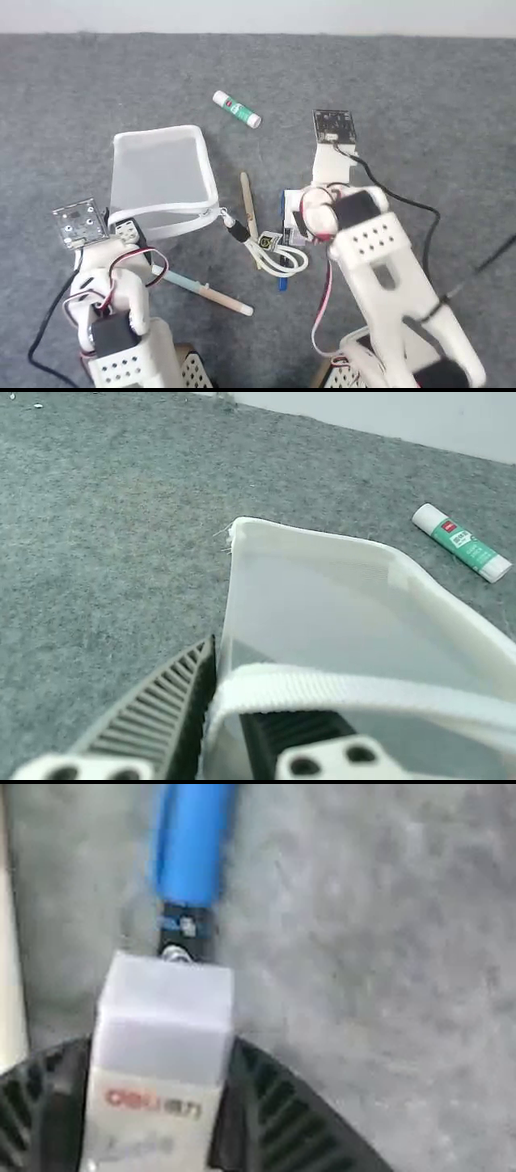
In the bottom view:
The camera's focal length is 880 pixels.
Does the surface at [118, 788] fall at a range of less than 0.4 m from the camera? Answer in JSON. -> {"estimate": true}
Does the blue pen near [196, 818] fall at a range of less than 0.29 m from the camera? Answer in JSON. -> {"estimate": true}
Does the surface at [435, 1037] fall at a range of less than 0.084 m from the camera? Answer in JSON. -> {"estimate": false}
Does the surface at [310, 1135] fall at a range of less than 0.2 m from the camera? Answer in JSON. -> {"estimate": true}
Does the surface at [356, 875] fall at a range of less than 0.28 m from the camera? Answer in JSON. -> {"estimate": true}
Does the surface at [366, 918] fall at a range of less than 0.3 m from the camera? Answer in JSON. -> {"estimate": true}
